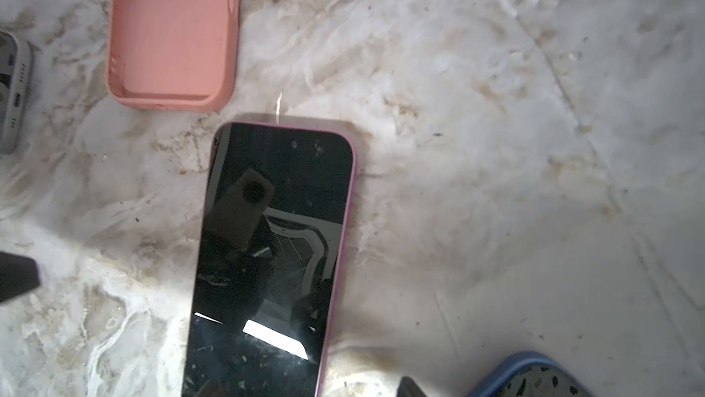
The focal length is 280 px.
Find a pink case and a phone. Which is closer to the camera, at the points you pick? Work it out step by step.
Pink case: at (171, 21), depth ≈ 15.3 cm
Phone: at (280, 172), depth ≈ 12.9 cm
Compare the depths: 12.9 < 15.3
Closer to the camera: phone
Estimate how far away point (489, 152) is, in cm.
11.5
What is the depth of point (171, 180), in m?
0.155
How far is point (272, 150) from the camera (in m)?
0.130
